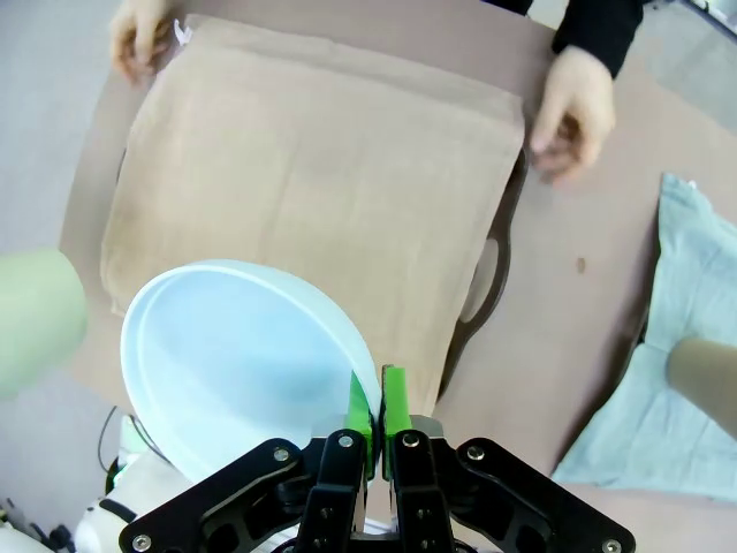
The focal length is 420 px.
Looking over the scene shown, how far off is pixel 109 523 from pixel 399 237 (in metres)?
0.505

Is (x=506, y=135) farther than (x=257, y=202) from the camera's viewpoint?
No

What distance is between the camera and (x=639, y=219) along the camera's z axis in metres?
0.382

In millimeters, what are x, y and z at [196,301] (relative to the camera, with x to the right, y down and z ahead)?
(-66, 6, 145)

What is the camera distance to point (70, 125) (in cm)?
132.2

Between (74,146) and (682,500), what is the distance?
207.9 centimetres

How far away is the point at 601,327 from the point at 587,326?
17mm

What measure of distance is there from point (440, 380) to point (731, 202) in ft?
1.376

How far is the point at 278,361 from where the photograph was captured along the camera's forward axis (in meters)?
0.159

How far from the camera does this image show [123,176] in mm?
417

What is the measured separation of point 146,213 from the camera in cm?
41.9

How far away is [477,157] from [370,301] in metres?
0.176

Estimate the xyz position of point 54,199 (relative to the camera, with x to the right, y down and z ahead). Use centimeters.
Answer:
(-134.0, -35.8, 136.4)

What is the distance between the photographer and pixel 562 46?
32.2 cm

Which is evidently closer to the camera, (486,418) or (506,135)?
(506,135)

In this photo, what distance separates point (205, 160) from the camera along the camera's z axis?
409 millimetres

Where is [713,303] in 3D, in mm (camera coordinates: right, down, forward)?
(397, 21, 374)

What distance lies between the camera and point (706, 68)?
1.099 metres

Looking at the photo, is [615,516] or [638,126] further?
[615,516]

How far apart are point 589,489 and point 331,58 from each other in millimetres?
573

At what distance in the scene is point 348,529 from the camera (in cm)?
7.8
